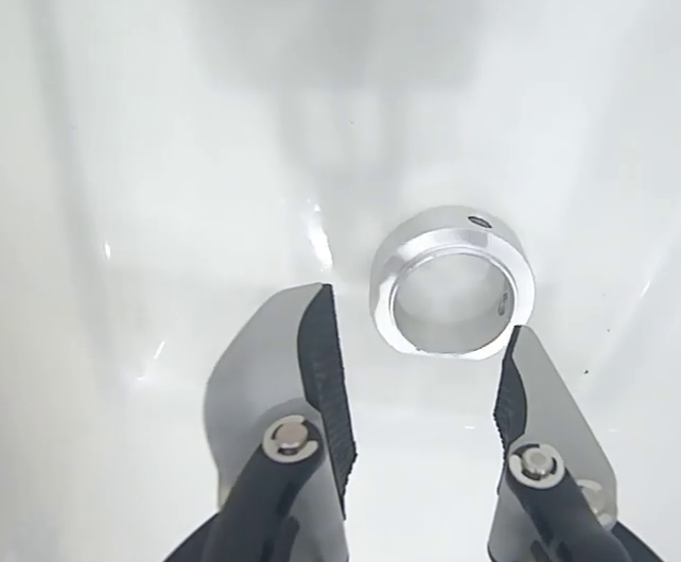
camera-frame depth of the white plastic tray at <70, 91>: 14.2 cm.
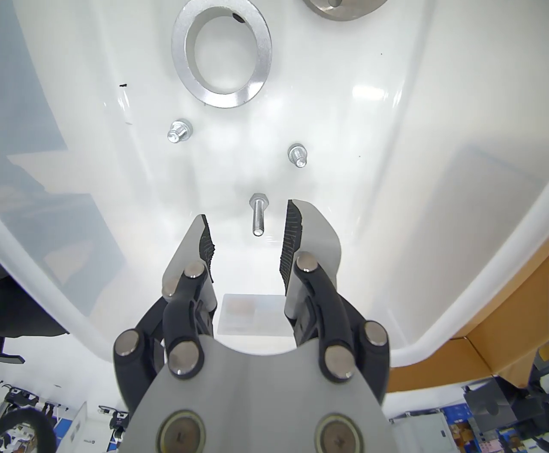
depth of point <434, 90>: 11.7 cm.
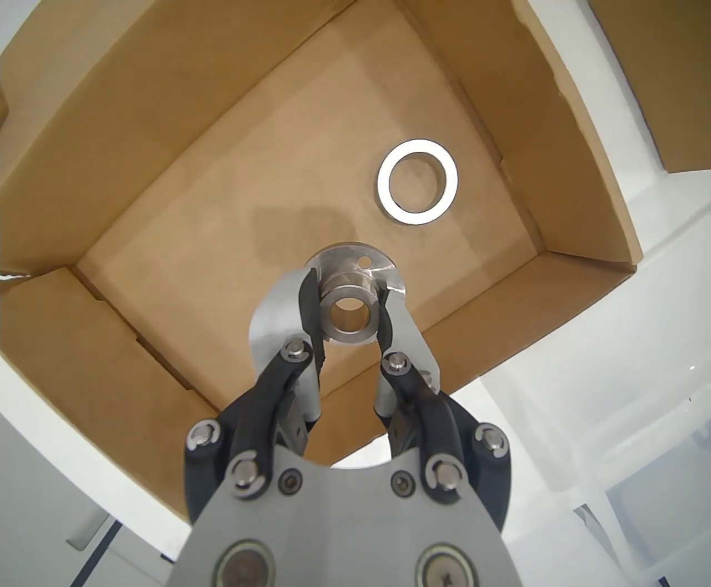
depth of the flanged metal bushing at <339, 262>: 13.1 cm.
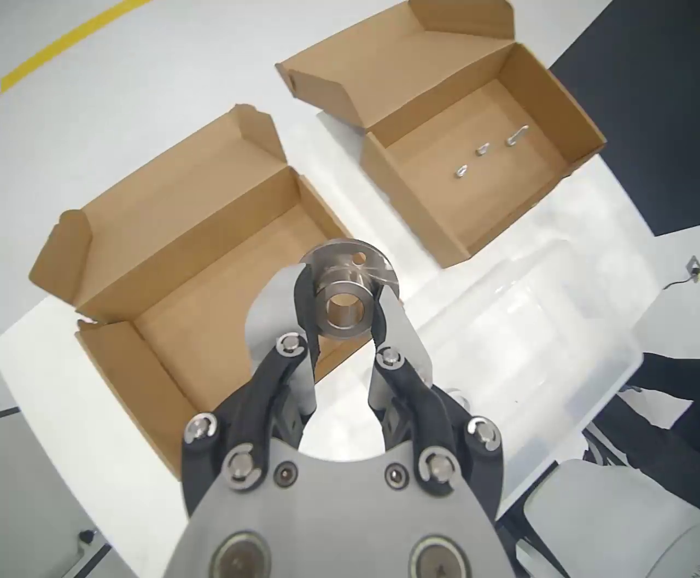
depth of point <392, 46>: 46.8 cm.
